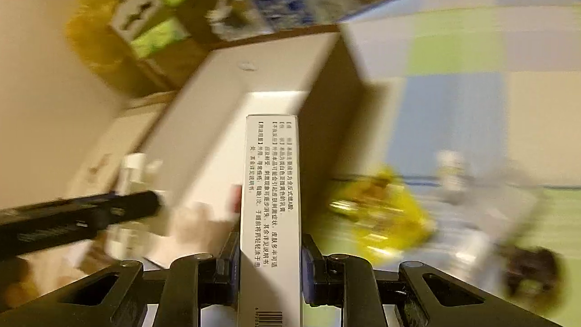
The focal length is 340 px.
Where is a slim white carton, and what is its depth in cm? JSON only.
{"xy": [270, 201], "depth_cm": 13.1}
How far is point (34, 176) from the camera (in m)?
1.381
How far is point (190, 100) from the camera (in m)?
0.507
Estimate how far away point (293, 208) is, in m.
0.129
